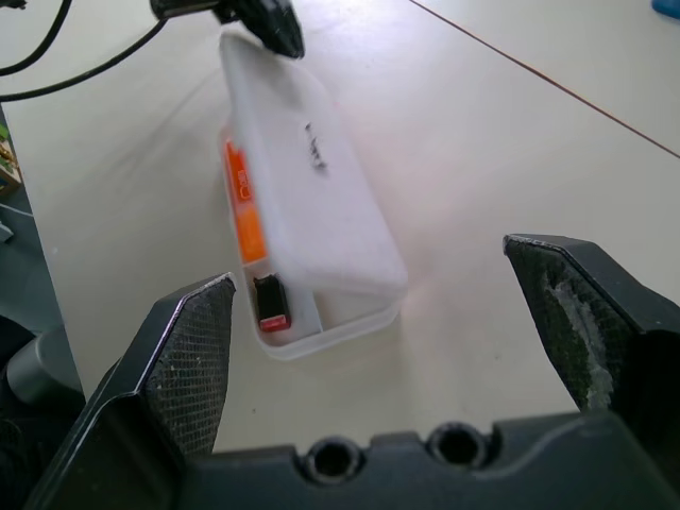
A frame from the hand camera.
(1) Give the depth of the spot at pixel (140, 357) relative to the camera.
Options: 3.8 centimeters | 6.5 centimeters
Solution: 6.5 centimeters
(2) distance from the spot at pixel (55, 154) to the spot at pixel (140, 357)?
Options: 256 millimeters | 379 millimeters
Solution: 379 millimeters
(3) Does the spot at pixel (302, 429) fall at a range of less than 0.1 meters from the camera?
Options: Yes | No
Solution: No
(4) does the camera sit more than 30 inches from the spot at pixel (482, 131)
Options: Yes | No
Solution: No
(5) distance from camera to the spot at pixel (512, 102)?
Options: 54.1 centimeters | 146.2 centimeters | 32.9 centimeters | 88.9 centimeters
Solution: 32.9 centimeters
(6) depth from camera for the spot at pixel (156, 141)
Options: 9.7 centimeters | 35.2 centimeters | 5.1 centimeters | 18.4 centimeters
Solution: 35.2 centimeters
